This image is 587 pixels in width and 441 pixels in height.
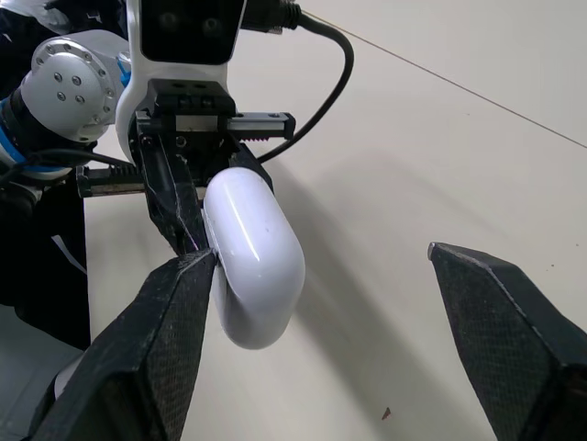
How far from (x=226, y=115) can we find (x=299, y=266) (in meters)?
0.098

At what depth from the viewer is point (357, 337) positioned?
22.3cm

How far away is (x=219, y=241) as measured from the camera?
0.098 metres

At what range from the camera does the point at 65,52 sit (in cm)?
22.7

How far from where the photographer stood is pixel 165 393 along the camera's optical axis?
0.064m

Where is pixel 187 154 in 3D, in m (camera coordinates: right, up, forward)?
(-0.050, 0.031, 0.165)

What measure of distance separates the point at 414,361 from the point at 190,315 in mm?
166

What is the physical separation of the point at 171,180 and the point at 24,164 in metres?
0.217

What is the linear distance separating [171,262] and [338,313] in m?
0.172

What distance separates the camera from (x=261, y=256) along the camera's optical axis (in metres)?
0.089

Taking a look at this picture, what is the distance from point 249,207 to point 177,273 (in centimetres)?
3.0

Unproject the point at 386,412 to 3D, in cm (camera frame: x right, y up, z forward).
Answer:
(5.0, -10.3, 19.2)

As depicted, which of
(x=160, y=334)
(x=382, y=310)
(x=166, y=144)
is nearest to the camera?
(x=160, y=334)

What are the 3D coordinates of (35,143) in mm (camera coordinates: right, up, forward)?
(-192, 59, 261)

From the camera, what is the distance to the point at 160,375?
62 millimetres

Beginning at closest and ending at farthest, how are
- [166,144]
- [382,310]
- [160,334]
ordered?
[160,334], [166,144], [382,310]

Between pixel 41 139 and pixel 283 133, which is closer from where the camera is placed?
pixel 283 133

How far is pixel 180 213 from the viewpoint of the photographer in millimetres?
111

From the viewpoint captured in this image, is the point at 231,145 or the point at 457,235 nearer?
the point at 231,145

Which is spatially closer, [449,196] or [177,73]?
[177,73]

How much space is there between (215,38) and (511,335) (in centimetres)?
15.2

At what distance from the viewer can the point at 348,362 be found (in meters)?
0.215

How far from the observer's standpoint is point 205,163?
172 mm
